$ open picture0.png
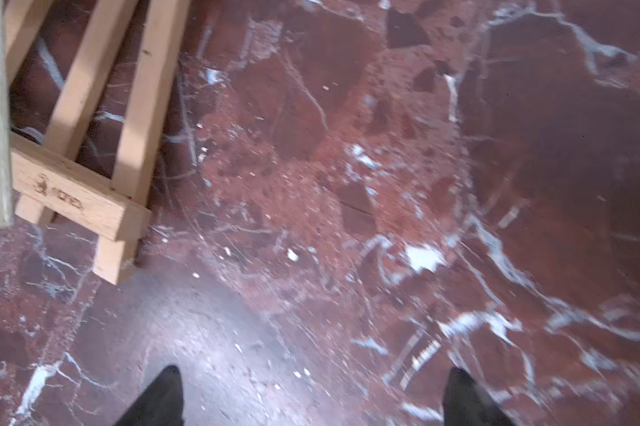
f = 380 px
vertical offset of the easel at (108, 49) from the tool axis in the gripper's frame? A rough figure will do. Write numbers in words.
Up four centimetres
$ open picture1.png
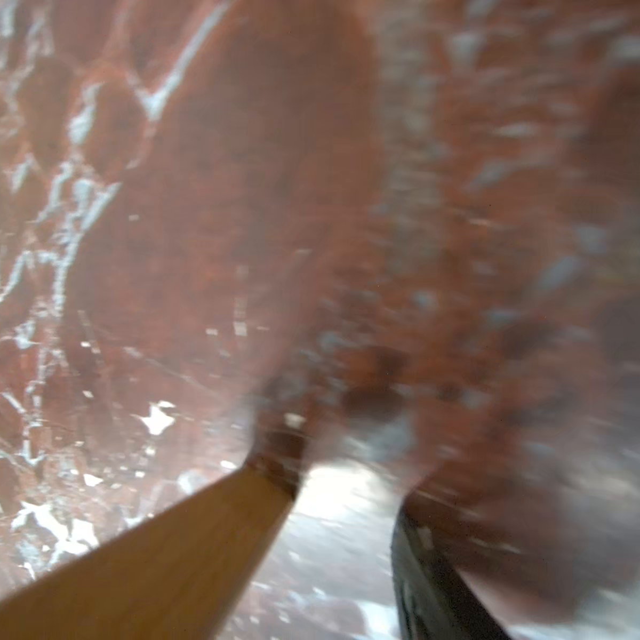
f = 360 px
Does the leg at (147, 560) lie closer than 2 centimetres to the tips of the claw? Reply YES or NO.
NO
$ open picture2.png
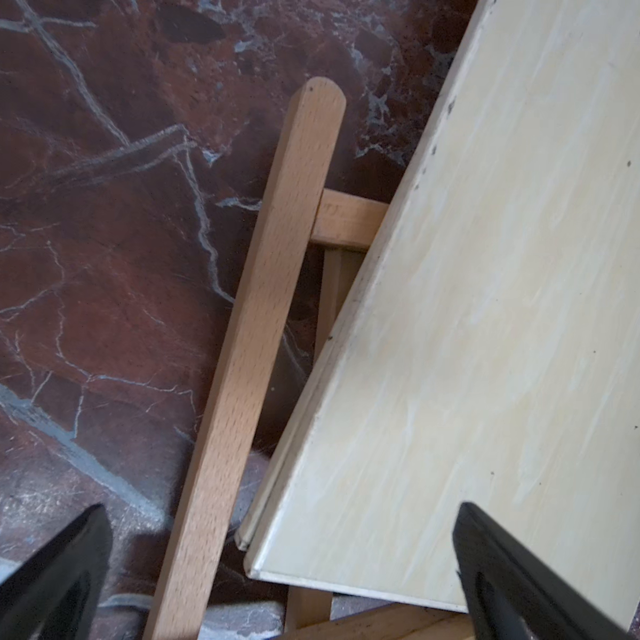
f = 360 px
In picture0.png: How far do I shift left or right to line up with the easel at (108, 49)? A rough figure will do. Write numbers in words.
Left fourteen centimetres
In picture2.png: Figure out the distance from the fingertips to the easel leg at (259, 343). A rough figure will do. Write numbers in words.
Six centimetres
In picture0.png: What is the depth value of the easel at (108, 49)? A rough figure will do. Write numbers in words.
Twenty-seven centimetres
